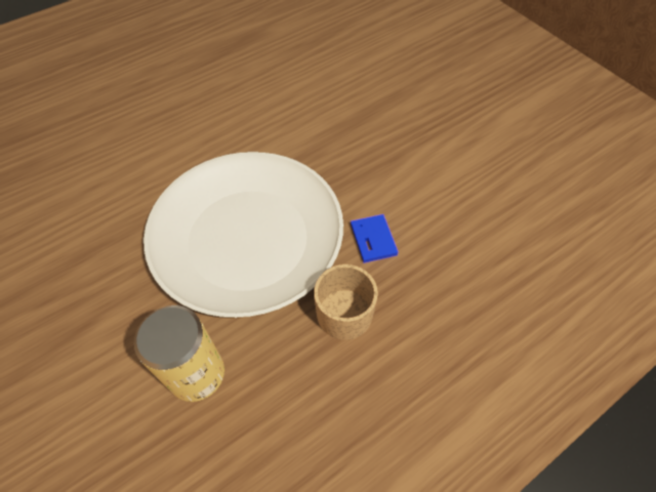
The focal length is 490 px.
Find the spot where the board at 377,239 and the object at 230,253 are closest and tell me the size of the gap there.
0.026 m
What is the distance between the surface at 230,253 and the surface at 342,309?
0.170 m
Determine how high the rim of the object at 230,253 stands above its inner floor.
0.029 m
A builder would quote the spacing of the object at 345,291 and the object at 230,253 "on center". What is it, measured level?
0.171 m
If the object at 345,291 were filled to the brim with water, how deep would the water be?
0.058 m
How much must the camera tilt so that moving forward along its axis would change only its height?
32 deg
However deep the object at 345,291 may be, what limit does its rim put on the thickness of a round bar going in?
0.065 m
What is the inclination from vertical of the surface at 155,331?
90 deg
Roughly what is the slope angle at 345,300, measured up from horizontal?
0 deg
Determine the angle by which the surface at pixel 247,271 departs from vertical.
90 deg
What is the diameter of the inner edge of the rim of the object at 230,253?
0.251 m
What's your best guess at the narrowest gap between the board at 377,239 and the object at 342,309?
0.042 m
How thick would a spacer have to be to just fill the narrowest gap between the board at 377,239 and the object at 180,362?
0.218 m
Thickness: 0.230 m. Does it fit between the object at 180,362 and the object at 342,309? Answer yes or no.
no
